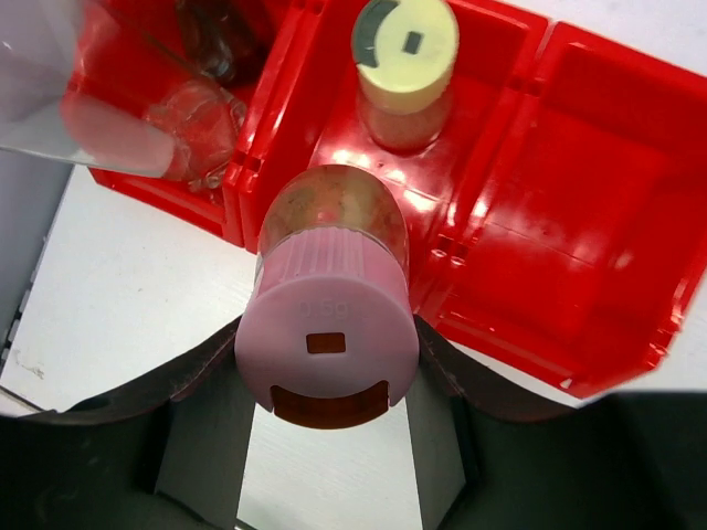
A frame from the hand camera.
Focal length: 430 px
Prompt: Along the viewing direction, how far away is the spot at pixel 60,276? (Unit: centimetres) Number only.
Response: 35

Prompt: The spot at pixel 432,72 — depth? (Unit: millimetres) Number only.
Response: 191

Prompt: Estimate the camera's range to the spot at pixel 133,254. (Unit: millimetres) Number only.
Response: 337

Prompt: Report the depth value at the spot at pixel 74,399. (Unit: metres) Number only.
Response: 0.36

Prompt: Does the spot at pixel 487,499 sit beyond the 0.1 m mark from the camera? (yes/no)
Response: no

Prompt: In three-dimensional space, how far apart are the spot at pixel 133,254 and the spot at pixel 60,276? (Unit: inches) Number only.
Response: 3

